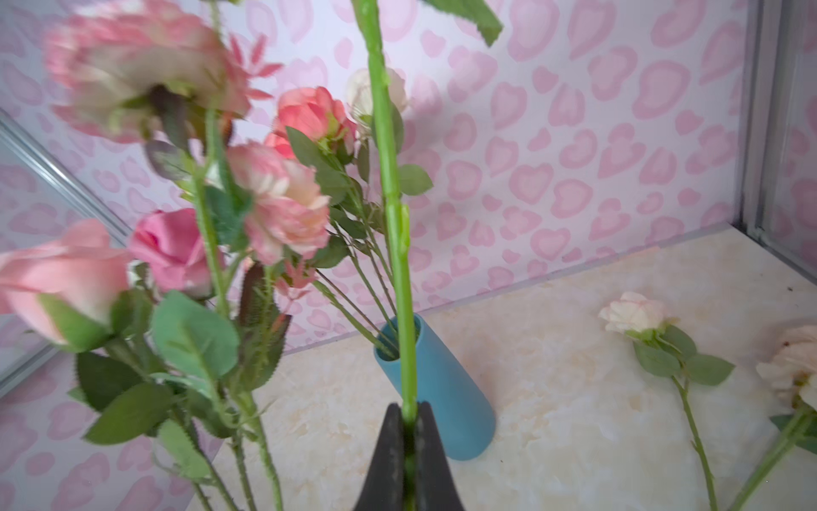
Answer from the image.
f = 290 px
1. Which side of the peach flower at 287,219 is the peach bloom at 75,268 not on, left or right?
right
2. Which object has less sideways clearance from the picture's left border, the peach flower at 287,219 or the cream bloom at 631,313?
the peach flower
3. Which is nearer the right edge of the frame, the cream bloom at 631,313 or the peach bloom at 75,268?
the cream bloom
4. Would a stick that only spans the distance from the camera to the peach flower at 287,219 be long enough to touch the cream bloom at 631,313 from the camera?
no
